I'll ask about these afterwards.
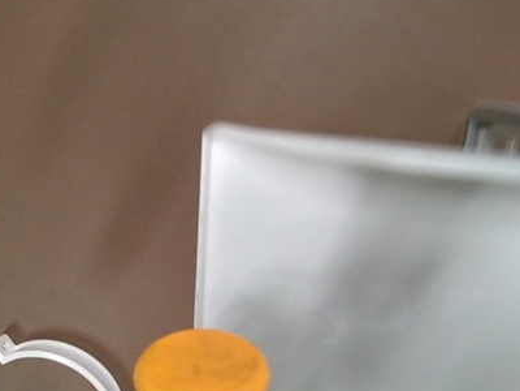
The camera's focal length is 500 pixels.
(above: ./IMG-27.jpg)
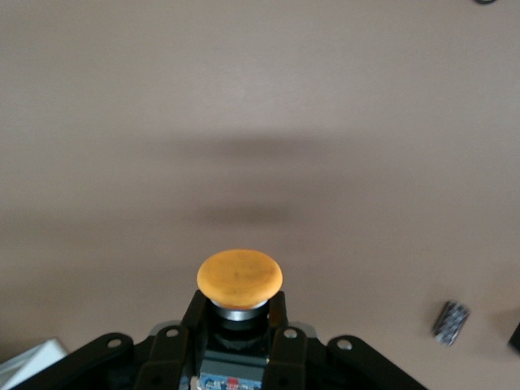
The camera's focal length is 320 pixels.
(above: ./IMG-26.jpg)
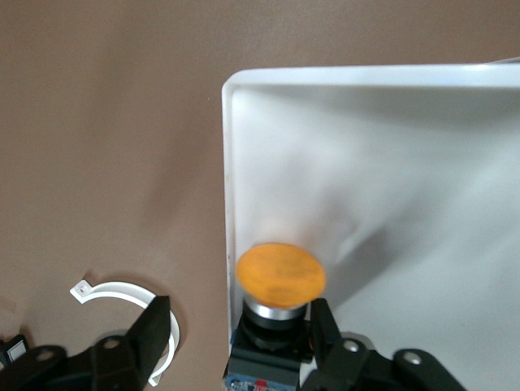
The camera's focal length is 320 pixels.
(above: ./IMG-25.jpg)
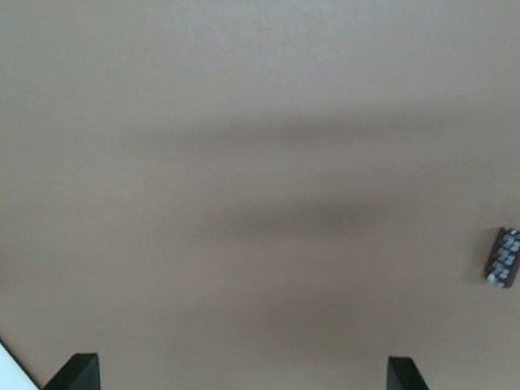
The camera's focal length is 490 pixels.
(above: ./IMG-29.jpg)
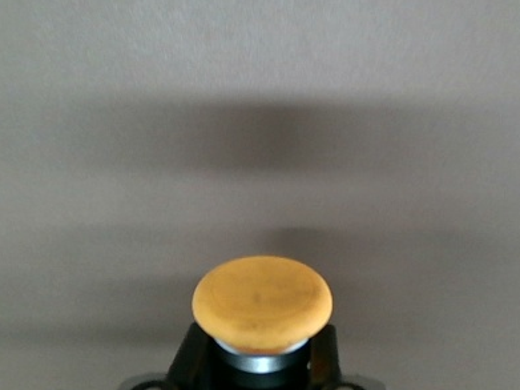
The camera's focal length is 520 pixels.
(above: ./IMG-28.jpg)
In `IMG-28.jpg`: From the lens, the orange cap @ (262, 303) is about 14 centimetres away.
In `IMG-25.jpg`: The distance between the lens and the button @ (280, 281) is 14 centimetres.
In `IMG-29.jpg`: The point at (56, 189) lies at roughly 56 centimetres from the camera.
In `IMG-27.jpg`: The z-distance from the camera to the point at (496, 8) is 40 centimetres.
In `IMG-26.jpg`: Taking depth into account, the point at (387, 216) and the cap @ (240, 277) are 37 centimetres apart.
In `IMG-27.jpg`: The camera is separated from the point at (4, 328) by 52 centimetres.
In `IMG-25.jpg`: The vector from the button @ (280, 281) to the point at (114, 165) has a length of 32 centimetres.
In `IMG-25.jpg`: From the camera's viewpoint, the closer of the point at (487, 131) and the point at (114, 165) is the point at (487, 131).
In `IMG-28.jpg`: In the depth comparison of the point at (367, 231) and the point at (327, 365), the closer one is the point at (327, 365).
